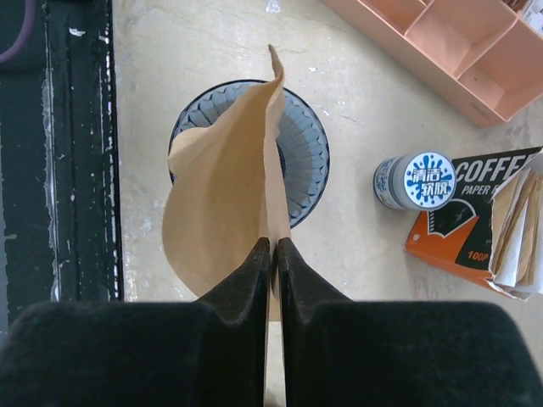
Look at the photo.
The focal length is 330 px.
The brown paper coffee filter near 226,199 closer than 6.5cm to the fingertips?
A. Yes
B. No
A.
